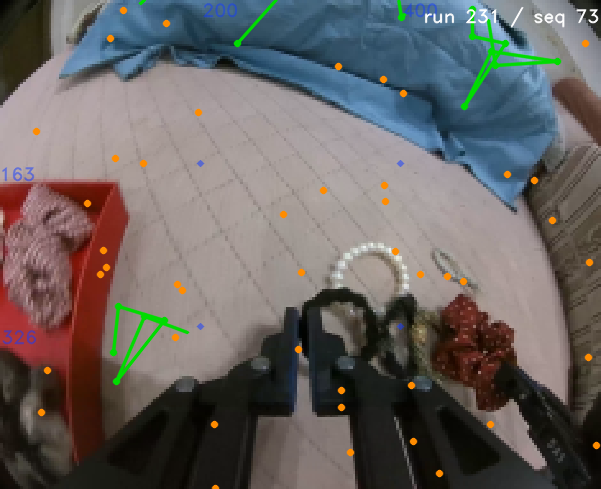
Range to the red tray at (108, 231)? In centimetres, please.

10.6 cm.

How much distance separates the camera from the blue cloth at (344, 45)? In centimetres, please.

26.3 cm.

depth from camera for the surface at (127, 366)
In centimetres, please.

9.8 cm.

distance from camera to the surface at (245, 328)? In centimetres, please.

13.2 cm.

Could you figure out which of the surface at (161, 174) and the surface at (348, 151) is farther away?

The surface at (348, 151).

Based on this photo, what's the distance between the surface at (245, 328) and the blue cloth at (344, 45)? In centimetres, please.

37.7 cm.

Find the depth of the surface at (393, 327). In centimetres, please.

16.2 cm.

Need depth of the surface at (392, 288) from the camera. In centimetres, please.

17.9 cm.

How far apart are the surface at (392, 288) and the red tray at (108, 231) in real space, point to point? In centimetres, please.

20.0 cm.

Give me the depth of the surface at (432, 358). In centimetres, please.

14.8 cm.

